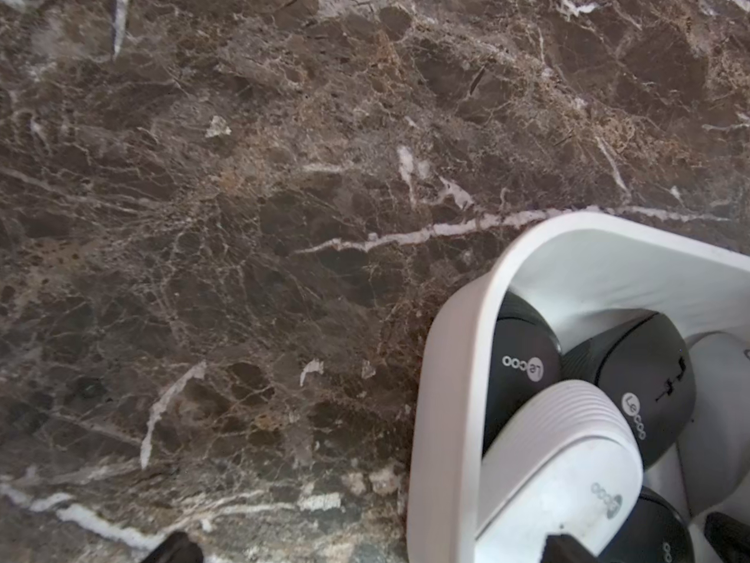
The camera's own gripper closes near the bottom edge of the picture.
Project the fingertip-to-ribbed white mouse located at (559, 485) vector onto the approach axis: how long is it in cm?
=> 3
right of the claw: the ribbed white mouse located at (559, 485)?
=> Yes
